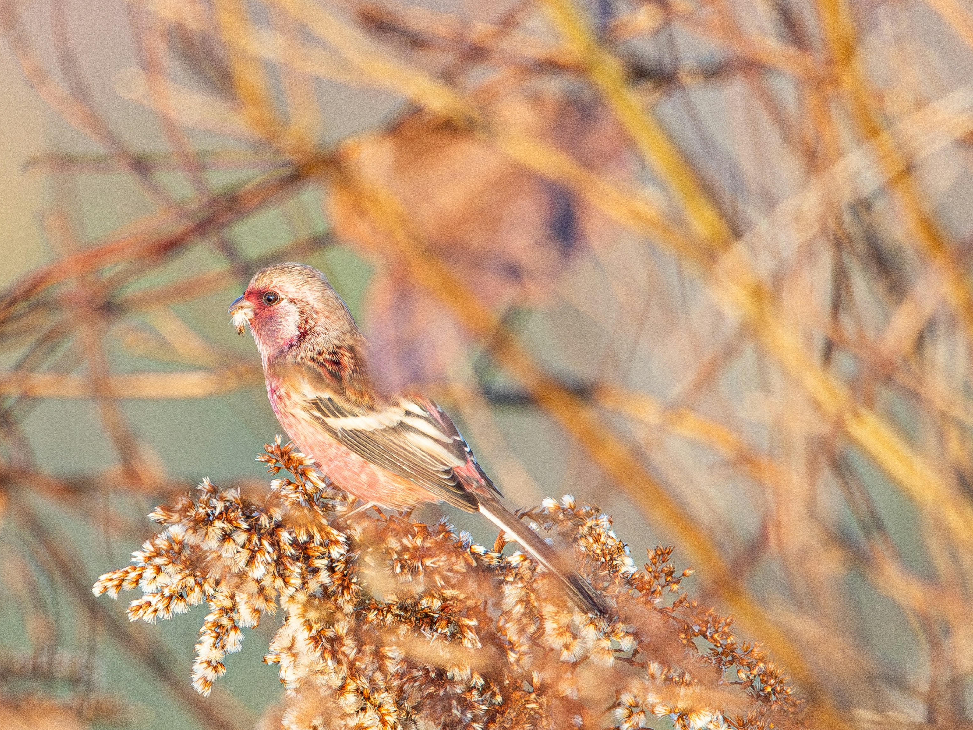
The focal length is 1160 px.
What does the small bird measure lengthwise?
About 14.0 centimetres.
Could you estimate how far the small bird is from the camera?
Close to 33.4 centimetres.
